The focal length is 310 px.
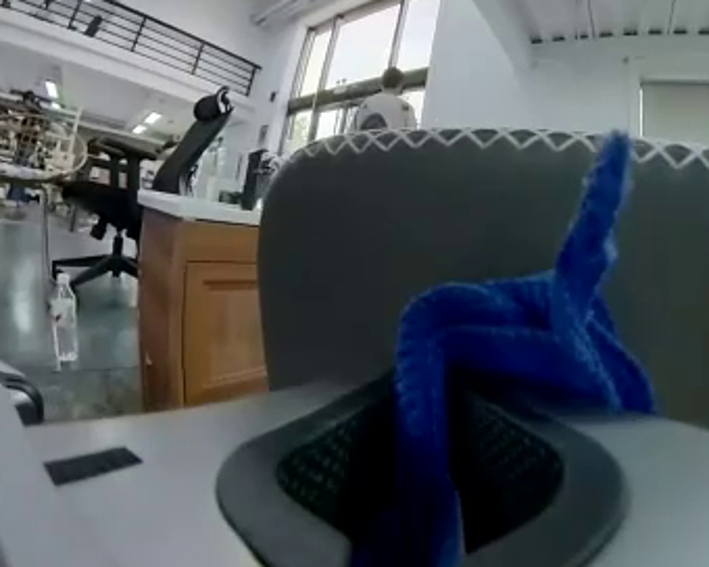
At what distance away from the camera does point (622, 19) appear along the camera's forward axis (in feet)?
4.63

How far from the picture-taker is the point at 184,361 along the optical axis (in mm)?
586

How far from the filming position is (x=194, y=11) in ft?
15.59

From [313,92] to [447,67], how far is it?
299.1 centimetres

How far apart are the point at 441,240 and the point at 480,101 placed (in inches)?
136.71

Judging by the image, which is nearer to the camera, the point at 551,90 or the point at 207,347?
the point at 207,347

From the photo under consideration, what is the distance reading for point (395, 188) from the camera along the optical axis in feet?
0.36

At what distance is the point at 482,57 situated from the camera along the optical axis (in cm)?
265.4

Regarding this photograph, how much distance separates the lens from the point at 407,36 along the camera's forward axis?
12.018 ft

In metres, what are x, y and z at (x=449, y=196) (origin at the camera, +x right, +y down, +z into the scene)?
(0.031, -0.028, 0.099)

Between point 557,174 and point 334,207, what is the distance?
0.286ft

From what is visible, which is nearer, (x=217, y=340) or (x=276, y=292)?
(x=276, y=292)

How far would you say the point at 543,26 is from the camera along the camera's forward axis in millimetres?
1886

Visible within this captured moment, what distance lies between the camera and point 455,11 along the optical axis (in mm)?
2792

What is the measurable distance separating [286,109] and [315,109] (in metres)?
0.91

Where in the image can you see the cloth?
[503, 338]

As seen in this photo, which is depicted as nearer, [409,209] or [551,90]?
[409,209]

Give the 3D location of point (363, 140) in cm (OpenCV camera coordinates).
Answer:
(0.2, -5.4, 11.4)
